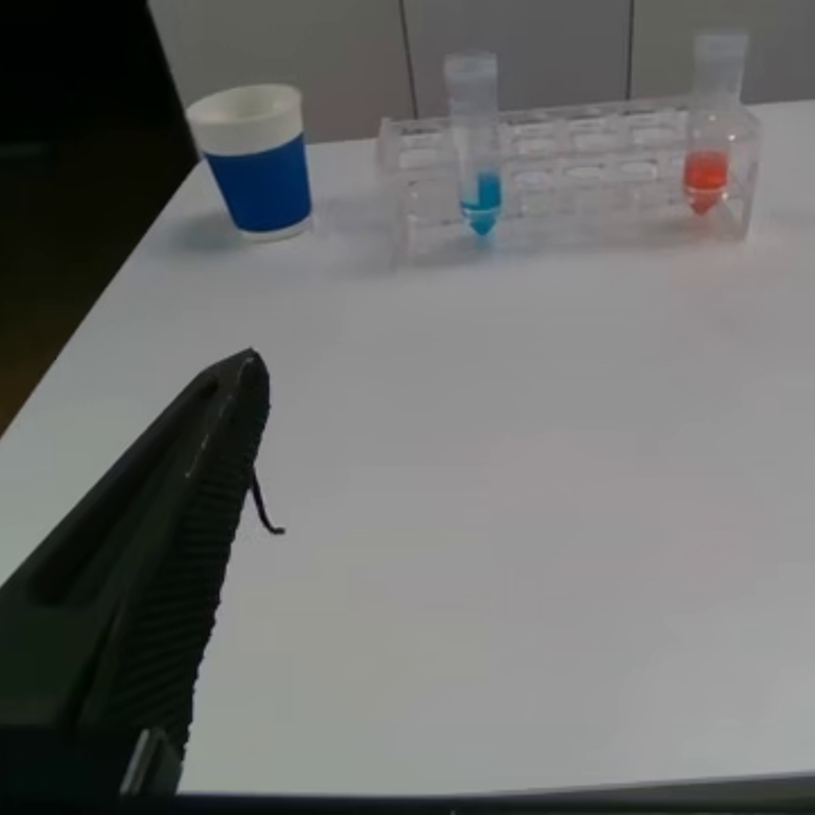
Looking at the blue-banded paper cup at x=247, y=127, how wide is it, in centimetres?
6.3 cm
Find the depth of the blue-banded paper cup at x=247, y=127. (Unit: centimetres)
47.8 cm
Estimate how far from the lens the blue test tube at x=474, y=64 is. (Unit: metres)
0.435 m
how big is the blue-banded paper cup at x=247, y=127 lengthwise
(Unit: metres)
0.108 m
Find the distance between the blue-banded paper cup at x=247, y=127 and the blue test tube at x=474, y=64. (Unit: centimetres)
15.6 cm
